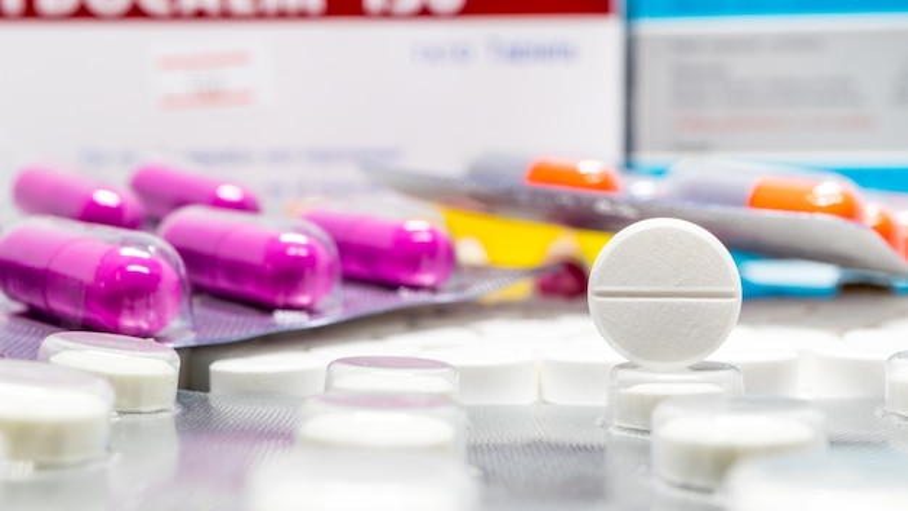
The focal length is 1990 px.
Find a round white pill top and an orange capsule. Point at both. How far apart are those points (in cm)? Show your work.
Round white pill top: pixel (665, 293), depth: about 12.7 cm
Orange capsule: pixel (763, 187), depth: about 17.6 cm
Difference in the image plane: about 1.6 cm
Depth difference = 17.6 - 12.7 = 4.9 cm
Distance = sqrt(difference in the image plane^2 + depth difference^2) = sqrt(1.6^2 + 4.9^2) = 5.2 cm
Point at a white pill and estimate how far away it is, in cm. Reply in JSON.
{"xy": [727, 436], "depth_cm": 11.3}
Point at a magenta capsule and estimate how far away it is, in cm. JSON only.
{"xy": [254, 256], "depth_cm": 16.0}
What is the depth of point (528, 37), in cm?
23.9
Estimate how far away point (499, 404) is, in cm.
14.1
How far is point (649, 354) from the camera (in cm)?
12.8
